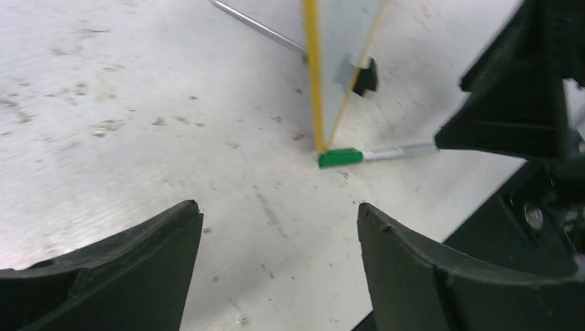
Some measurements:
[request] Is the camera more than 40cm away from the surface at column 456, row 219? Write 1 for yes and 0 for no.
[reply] 0
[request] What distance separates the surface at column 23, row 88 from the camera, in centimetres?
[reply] 20.3
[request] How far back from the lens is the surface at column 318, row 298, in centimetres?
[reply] 24.2
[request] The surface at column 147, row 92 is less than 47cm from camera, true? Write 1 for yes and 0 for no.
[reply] 1
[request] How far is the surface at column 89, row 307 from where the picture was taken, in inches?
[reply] 2.6
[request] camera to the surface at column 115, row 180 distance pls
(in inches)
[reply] 8.3
